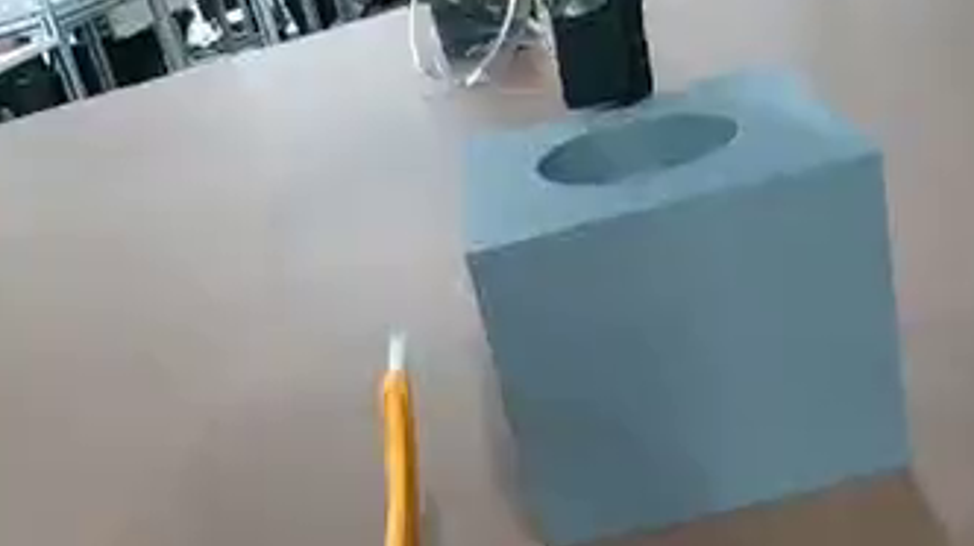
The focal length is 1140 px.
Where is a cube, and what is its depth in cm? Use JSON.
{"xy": [679, 253], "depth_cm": 24.0}
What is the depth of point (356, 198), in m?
0.626
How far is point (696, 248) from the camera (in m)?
0.240
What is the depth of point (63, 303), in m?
0.590
